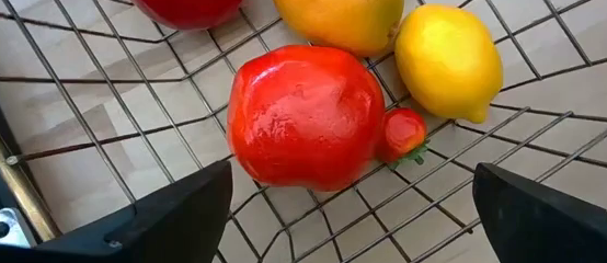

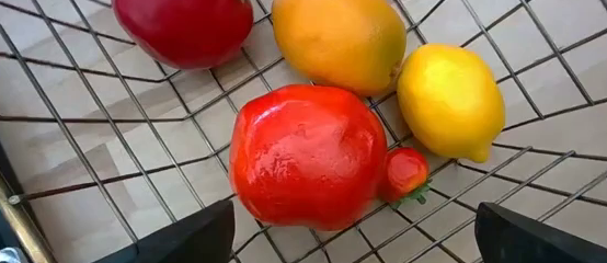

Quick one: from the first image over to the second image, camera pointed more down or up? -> Up.
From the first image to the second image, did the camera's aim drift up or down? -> Up.
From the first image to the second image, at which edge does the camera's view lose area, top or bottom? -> Bottom.
